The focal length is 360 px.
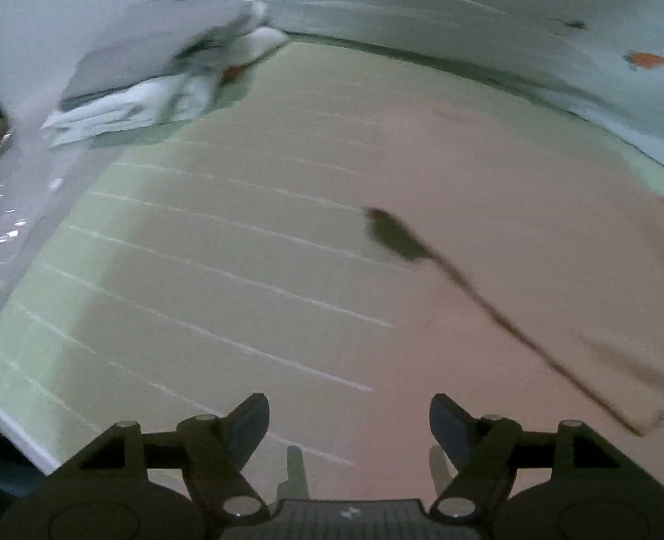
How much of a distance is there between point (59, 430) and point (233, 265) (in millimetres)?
180

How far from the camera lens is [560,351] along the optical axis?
0.220 m

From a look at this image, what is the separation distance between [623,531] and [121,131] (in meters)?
0.523

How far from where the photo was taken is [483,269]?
0.873 feet

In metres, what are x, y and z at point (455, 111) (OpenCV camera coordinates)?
(0.152, -0.205, 0.411)

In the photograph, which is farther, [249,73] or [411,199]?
[249,73]

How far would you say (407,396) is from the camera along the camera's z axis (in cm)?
20.8

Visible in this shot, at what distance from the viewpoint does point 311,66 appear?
1.548 feet

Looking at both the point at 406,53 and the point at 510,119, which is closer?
the point at 510,119

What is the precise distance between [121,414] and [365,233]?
221 millimetres

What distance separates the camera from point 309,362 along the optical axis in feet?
0.722

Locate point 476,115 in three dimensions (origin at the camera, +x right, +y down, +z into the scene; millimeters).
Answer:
(180, -204, 412)

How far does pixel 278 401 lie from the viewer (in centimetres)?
20.5

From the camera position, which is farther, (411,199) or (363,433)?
(411,199)

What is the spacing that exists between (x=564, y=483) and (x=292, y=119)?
398 millimetres

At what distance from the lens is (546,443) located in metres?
0.077

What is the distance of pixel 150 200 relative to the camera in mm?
304

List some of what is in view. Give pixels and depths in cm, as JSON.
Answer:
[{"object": "pink garment", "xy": [471, 233], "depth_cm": 28.7}]
